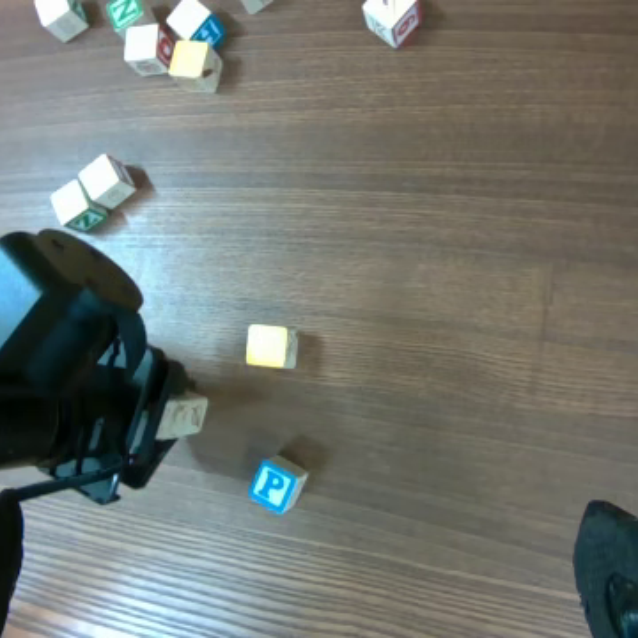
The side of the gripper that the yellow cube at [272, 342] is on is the left.
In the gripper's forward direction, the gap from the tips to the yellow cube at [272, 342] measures 12.1 in.
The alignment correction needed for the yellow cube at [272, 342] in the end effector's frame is 0.9 in to the left and 4.8 in down.
